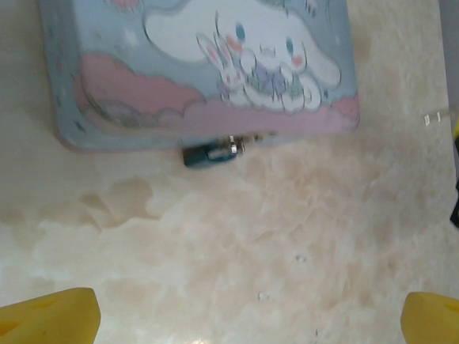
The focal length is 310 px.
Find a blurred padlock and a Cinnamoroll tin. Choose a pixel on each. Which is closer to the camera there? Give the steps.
Blurred padlock: at (210, 152), depth ≈ 18.8 cm
Cinnamoroll tin: at (119, 79), depth ≈ 10.9 cm
Depths: 10.9 < 18.8
Answer: Cinnamoroll tin
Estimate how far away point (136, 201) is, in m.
0.185
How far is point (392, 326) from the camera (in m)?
0.370
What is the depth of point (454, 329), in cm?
7.2
